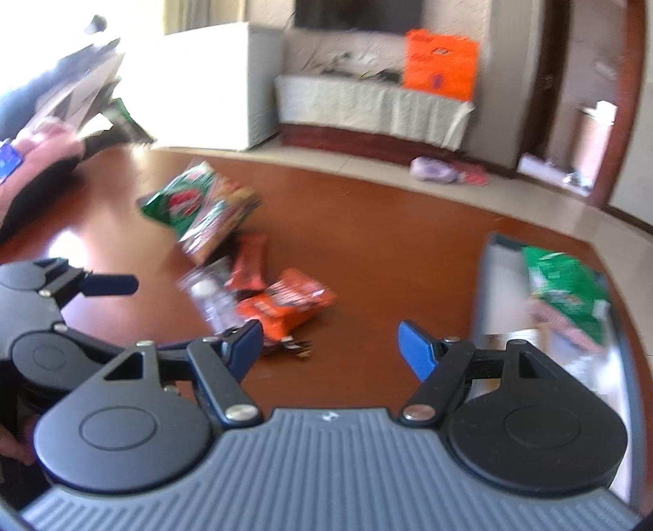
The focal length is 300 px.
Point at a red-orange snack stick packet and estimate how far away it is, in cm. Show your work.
Pixel: (296, 297)
Endpoints: (271, 284), (301, 323)
Size in the image = √((301 - 271)² + (323 - 284)²) = 49 px
Real size ≈ 4.2 cm
Depth = focal length × real size / size in the image = 300 × 4.2 / 49 = 25.7 cm
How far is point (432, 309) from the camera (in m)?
0.272
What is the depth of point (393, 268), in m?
0.318
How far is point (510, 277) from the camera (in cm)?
29.7
